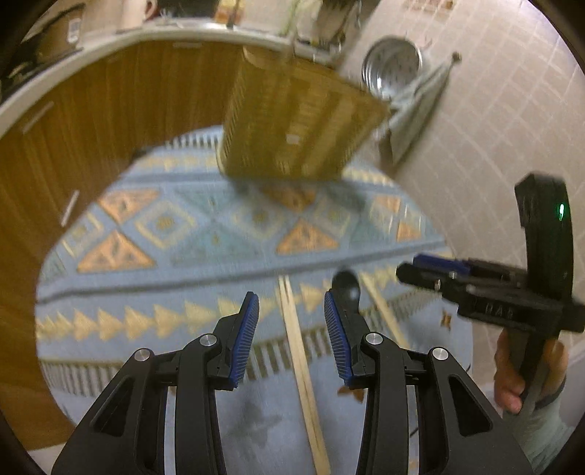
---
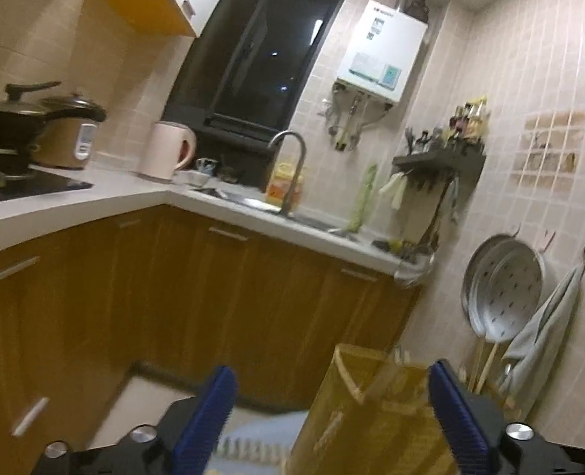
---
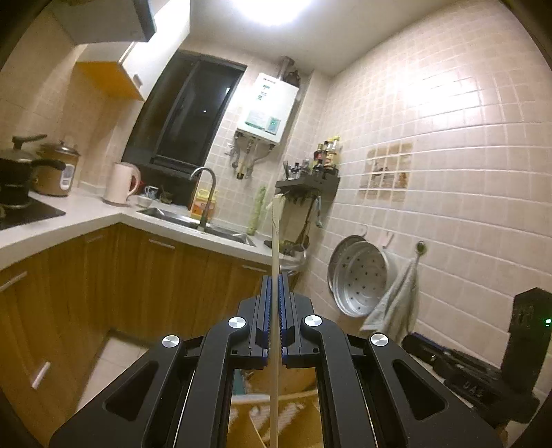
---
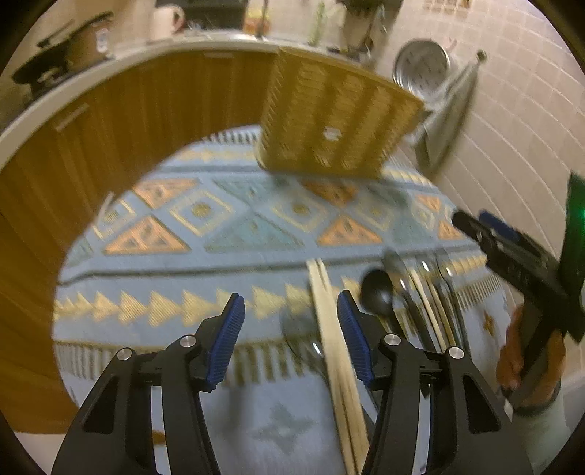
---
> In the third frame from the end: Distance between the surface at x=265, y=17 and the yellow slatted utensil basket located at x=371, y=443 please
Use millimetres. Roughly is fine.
approx. 2009 millimeters
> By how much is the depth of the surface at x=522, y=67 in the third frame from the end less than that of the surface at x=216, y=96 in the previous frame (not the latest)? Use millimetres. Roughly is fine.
559 millimeters
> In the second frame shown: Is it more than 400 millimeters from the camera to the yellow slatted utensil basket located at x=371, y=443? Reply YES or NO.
NO
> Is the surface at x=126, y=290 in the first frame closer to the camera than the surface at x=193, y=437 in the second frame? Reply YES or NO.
NO
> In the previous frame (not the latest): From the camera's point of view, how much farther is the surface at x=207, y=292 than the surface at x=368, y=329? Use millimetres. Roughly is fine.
approx. 537 millimeters
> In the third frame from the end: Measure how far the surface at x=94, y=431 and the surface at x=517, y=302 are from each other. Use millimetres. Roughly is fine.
approx. 1352 millimeters
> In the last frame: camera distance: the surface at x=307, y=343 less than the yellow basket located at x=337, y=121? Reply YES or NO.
YES
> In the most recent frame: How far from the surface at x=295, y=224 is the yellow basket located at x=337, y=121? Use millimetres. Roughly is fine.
approx. 125 millimeters
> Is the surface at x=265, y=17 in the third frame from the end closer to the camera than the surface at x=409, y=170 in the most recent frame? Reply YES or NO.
NO
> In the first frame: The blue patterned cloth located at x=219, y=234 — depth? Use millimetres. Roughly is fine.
approx. 211 millimeters
